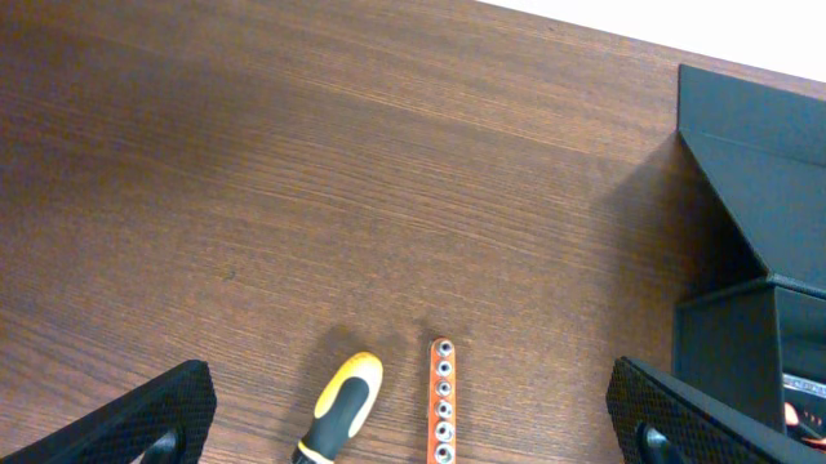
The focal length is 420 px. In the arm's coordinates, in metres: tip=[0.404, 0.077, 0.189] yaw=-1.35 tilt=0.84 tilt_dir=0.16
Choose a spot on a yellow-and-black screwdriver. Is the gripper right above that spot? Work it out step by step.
Yellow-and-black screwdriver: at (345, 401)
Where the gripper would land: (391, 392)
Offset right in the image ≈ -0.028 m
Offset up in the image ≈ -0.005 m
Image right, in the arm's axes = (cos(yaw), sin(yaw)) = (cos(-1.35), sin(-1.35)) = (0.219, -0.976)
Image up, in the arm's axes = (-sin(yaw), cos(yaw)) = (0.976, 0.219)
Move = offset right · image right + offset up · image up = -0.028 · (0.219, -0.976) + (-0.005) · (0.976, 0.219) = (-0.011, 0.026) m
New position = tip + move = (0.404, 0.077) + (-0.011, 0.026) = (0.393, 0.103) m
Length of the move = √((-0.011)² + 0.026²) = 0.028 m
Lined up (within 0.02 m)? 0.028 ≥ 0.02, so no
